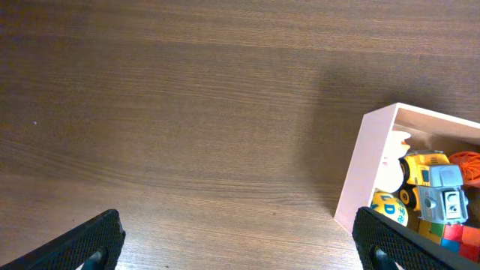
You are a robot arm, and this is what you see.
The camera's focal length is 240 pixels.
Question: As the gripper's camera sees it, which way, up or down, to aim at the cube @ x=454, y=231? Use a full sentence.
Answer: Going by the hand-eye camera, the hand must shift toward the cube @ x=454, y=231 down.

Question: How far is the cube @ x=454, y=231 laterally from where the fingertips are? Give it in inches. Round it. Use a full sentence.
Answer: The left/right gap between the gripper fingers and the cube @ x=454, y=231 measures 12 inches to the right.

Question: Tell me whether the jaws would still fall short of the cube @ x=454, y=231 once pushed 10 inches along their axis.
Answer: No.

